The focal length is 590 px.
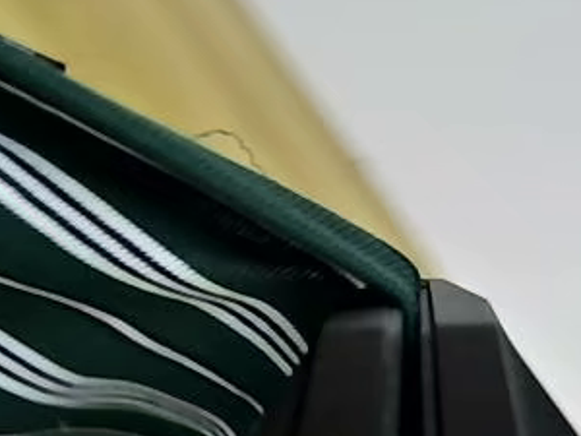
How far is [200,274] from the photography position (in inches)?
3.96

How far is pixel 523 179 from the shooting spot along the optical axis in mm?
555

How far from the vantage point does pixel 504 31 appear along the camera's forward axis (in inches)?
21.77

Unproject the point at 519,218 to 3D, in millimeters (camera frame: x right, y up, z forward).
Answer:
(229, 1, 561)

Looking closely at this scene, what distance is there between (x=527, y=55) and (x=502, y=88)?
0.039 m

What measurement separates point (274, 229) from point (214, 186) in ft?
0.034

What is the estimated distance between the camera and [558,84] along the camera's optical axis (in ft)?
1.738

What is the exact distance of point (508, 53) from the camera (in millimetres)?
553

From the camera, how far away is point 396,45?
61.5cm

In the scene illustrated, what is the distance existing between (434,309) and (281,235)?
25mm

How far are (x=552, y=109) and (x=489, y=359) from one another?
21.08 inches

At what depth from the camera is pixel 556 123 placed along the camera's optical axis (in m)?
0.534

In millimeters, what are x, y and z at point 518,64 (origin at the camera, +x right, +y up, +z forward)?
(220, 151, 549)

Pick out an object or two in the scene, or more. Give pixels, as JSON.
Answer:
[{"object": "T-shirt", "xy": [12, 359]}]

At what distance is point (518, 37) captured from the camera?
54.7 centimetres
